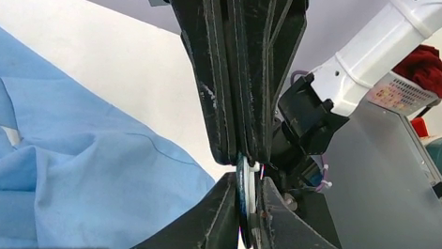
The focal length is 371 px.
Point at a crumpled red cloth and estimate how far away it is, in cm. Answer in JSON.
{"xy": [428, 71], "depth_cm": 91.0}
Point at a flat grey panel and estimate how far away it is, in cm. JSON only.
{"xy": [384, 184], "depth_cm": 73.7}
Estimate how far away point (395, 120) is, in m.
0.995
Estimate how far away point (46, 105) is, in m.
0.404
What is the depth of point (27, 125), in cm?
37.7
